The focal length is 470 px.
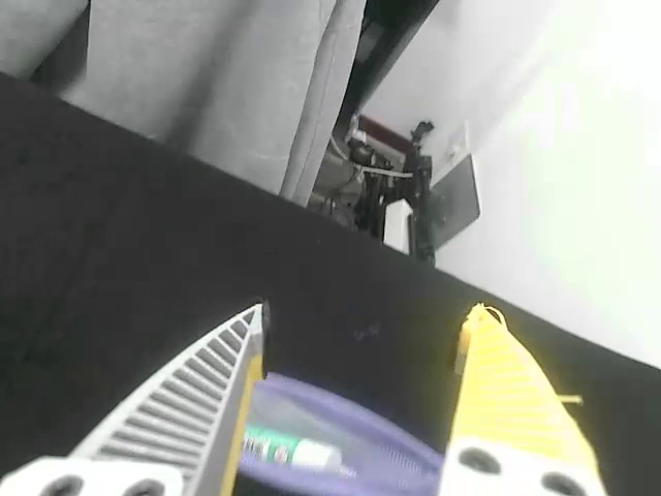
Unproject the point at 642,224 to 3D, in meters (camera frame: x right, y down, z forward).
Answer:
(0.616, -0.032, 0.895)

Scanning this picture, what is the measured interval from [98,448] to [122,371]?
0.319 metres

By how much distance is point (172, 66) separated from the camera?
595mm

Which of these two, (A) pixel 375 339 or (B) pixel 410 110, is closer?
(A) pixel 375 339

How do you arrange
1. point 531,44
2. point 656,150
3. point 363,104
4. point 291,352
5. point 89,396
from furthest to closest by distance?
point 363,104, point 531,44, point 656,150, point 291,352, point 89,396

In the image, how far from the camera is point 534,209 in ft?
3.827

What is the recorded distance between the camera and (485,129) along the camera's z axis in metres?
1.478

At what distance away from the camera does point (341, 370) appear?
450 mm

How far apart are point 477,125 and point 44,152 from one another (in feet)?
4.452

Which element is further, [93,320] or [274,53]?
[274,53]

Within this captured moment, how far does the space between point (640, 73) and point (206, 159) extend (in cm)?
97.5

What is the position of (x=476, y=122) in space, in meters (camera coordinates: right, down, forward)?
(0.512, -0.387, 1.529)

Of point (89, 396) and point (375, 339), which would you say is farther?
point (375, 339)

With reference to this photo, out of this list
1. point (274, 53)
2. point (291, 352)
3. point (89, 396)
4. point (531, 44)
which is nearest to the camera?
point (89, 396)

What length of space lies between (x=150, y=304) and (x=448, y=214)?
1.215 meters

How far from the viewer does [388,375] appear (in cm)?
47.2

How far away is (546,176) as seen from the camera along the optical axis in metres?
1.174

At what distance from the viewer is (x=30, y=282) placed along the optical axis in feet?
1.211

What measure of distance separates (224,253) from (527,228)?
0.925m

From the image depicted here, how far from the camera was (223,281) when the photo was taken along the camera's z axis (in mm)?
447

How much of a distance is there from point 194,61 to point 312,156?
236mm

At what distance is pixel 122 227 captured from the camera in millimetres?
431

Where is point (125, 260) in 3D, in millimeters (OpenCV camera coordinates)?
(-170, 17, 414)
